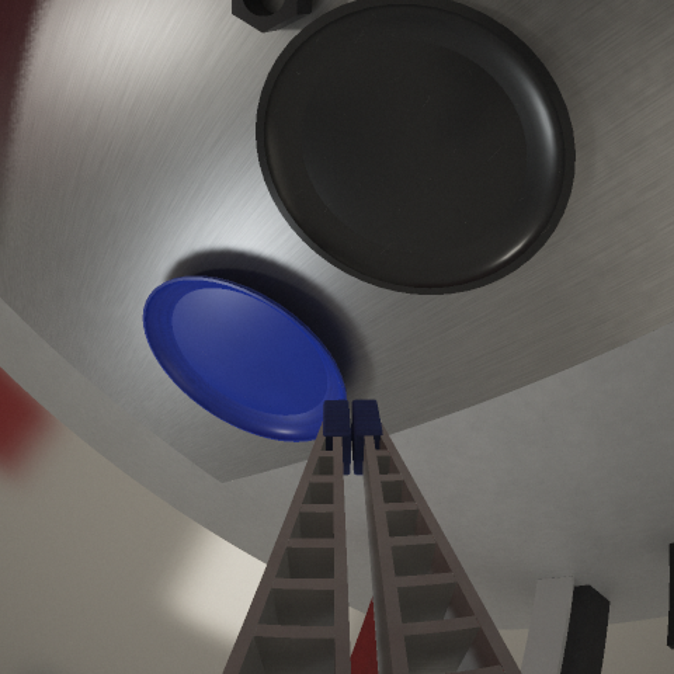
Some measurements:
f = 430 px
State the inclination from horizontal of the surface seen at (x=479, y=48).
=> About 20 deg
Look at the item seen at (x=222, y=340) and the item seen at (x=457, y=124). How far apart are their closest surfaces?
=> About 1.9 inches
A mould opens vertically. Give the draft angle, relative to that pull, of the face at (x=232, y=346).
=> About 90 deg
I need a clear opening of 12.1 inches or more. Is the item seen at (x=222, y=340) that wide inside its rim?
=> No
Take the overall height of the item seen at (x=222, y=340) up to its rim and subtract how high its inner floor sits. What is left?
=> About 0.6 inches
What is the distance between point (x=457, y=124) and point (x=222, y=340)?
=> About 9.6 inches
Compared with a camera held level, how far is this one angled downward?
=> About 42 deg
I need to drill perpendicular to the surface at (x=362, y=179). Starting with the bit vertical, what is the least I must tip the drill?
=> About 0 deg
